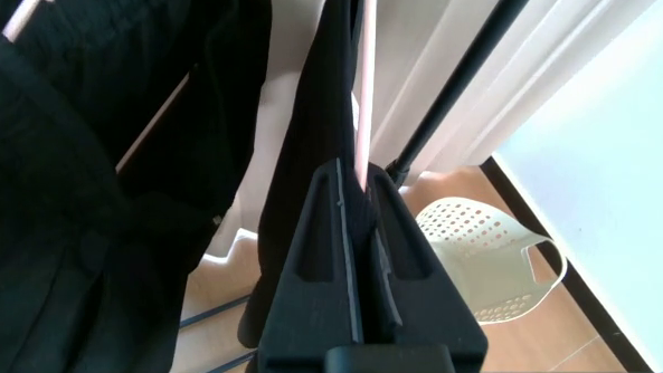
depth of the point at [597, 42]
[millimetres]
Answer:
Roughly 1017 mm.
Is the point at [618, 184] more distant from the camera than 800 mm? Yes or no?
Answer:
Yes.
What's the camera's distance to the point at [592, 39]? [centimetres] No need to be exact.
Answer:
Roughly 99 cm.
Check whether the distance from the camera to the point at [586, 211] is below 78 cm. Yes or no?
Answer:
No.
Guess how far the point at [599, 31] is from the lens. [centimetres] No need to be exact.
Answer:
Roughly 97 cm.
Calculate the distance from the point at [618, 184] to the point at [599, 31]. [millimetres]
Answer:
Roughly 479 mm.
